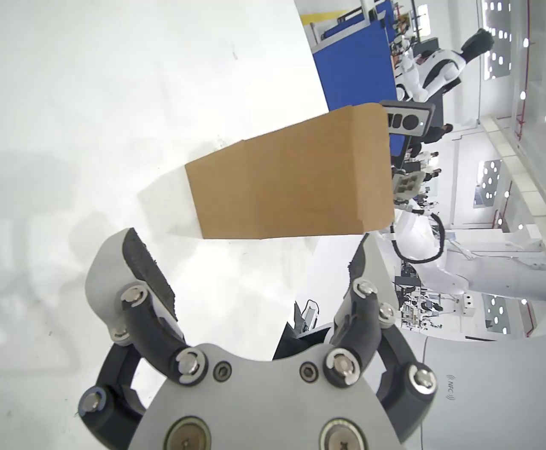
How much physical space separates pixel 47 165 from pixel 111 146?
4.5 centimetres

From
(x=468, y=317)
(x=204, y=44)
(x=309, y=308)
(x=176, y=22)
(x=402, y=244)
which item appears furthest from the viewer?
(x=468, y=317)

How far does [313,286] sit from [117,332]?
225.8cm

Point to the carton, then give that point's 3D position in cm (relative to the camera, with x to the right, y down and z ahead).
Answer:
(294, 183), at (1.9, -3.3, 14.1)

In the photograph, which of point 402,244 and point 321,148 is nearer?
point 321,148

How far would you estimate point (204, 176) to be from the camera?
19.2 centimetres

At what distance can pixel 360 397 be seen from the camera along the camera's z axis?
2.07 inches

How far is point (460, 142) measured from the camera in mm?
5638

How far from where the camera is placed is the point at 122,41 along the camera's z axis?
16.0 cm

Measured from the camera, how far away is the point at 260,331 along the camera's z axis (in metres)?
0.292

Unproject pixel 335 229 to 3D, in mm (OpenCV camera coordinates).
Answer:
(48, -1, 139)

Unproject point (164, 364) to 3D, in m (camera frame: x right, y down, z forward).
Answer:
(-0.031, 0.041, 0.060)

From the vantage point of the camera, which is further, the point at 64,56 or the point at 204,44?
the point at 204,44

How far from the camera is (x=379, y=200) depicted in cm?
12.8

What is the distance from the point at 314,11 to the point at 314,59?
7.499 feet

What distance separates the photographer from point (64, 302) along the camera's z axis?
130 mm

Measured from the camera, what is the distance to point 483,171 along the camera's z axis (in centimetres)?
543.9

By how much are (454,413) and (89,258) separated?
20.35 inches
